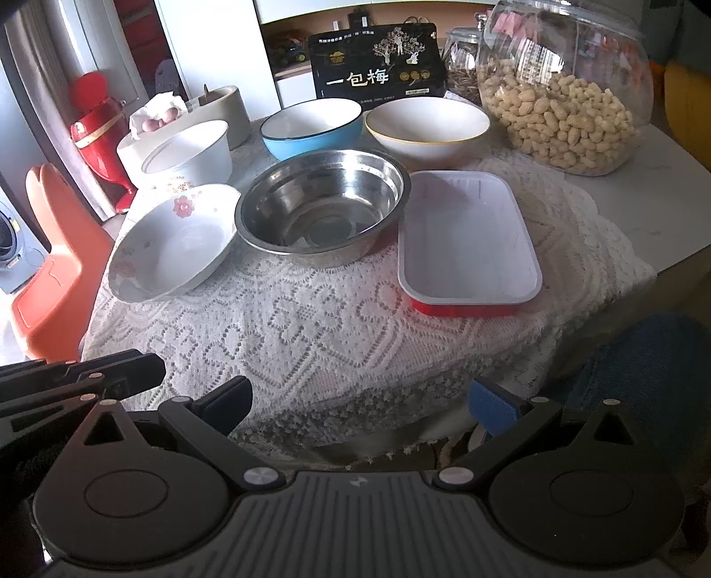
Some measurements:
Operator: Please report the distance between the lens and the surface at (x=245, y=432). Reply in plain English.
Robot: The depth is 243mm.
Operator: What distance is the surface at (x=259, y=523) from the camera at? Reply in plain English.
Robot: Approximately 40mm.
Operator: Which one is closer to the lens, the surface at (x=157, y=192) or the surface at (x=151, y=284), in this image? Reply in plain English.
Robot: The surface at (x=151, y=284) is nearer the lens.
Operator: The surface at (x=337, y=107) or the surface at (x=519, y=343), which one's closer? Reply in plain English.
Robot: The surface at (x=519, y=343) is the nearer one.
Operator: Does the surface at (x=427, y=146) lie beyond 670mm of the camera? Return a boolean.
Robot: false
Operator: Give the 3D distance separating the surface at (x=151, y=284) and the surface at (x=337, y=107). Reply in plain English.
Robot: 347mm
